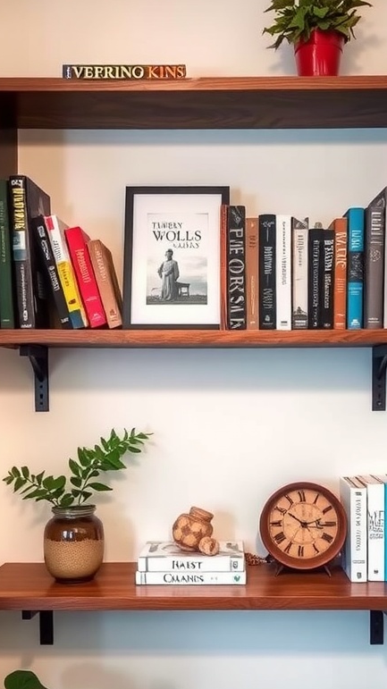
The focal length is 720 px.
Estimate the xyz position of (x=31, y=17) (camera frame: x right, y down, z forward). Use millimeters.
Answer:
(-382, -771, 1754)

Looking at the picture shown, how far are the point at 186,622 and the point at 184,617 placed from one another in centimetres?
1

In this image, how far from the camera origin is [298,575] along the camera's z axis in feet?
5.25

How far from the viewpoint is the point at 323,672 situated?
1.70m

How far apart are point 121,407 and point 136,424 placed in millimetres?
55

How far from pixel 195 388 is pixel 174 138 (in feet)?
1.96

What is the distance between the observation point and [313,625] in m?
1.70

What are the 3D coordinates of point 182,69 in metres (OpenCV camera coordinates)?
(-0.02, -0.57, 1.52)

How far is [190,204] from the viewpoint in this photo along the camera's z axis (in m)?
1.63

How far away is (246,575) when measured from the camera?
1559mm

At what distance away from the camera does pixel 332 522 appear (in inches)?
63.5

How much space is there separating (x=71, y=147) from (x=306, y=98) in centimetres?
57

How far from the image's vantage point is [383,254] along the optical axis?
151 centimetres

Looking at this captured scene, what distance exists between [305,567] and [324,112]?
3.36ft

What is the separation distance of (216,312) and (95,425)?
1.40 feet

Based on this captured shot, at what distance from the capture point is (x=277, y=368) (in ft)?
5.66

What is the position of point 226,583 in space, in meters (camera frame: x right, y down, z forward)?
(0.07, 0.52, 1.53)

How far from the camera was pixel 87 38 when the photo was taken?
68.9 inches
